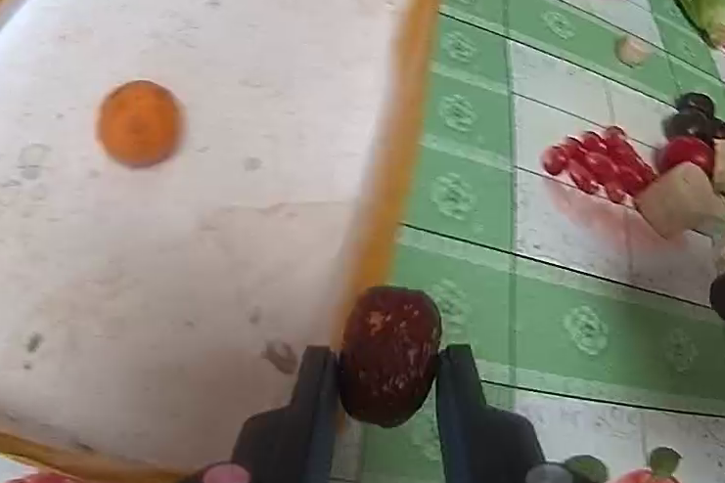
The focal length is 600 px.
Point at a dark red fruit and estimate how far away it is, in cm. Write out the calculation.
Pixel: (394, 328)
Endpoints: (377, 424), (400, 288)
Apparent span = √((400 - 377)² + (424 - 288)²) = 138 px
Real span ≈ 2.8 cm
Distance = focal length · real span / apparent span = 600 · 2.8 / 138 = 12.2 cm
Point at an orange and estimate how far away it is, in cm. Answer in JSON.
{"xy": [139, 120], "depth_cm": 19.9}
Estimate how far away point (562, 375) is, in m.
0.233
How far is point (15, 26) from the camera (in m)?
0.227
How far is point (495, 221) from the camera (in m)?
0.261
